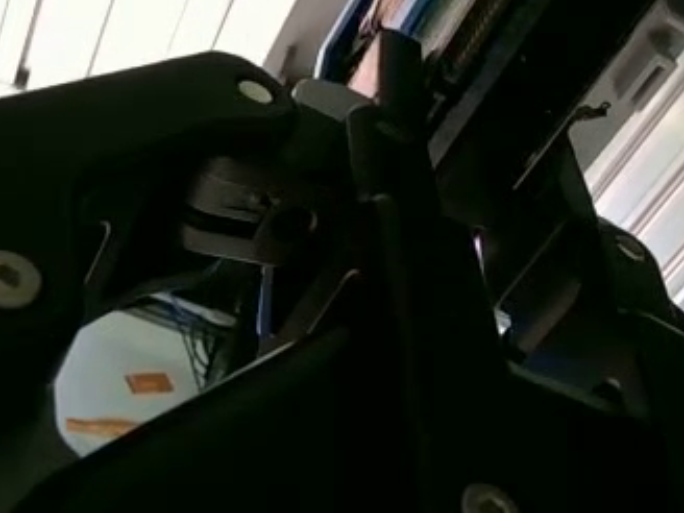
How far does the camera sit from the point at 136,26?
485mm

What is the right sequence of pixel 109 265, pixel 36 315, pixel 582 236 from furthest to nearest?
pixel 582 236 > pixel 109 265 > pixel 36 315

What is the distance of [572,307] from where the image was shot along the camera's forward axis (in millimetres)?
116

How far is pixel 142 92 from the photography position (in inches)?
3.90

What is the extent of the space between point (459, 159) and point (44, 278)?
76 mm

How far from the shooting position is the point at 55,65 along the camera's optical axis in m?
0.509

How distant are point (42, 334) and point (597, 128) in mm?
463

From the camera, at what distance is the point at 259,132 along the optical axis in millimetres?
104

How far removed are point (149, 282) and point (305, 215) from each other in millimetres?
22

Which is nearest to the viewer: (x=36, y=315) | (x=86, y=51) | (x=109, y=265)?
(x=36, y=315)

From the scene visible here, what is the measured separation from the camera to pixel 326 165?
0.111m

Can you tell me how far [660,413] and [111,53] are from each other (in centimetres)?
46.8

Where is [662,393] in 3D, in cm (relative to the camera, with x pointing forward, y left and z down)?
(8.9, -3.5, 1.5)

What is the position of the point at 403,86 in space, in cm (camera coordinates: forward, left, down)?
(12.8, -1.0, -2.7)

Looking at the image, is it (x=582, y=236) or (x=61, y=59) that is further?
(x=61, y=59)

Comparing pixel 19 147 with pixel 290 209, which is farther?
pixel 290 209

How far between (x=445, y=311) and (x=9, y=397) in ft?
0.133

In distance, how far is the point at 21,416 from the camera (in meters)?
0.073

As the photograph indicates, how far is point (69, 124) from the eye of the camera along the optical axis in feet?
0.296

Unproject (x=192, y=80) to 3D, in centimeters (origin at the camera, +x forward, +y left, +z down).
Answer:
(10.5, 1.9, -2.2)

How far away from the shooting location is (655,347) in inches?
3.78

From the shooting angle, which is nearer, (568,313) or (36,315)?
(36,315)

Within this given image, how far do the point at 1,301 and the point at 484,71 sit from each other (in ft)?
0.272
